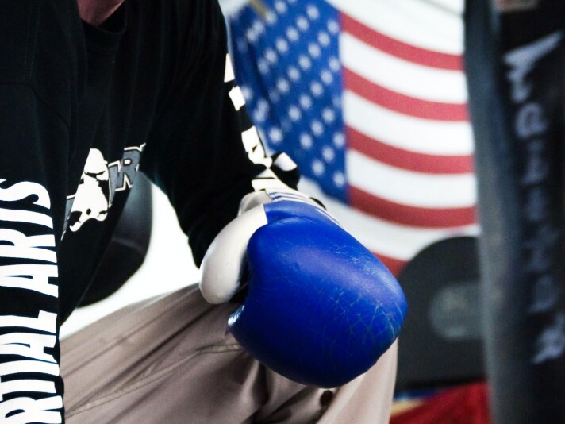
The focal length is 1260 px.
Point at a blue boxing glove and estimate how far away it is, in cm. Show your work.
Position in the image: (303, 291)
Opposite edges: (230, 222), (374, 360)
Apparent size = sqrt((374 - 230)**2 + (360 - 222)**2) = 199 px
Actual size ~ 22.0 cm
Depth = focal length * actual size / apparent size = 1260 * 22.0 / 199 = 139.3 cm
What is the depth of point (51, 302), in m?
1.27
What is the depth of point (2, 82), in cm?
126.2
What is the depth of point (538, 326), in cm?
198.9
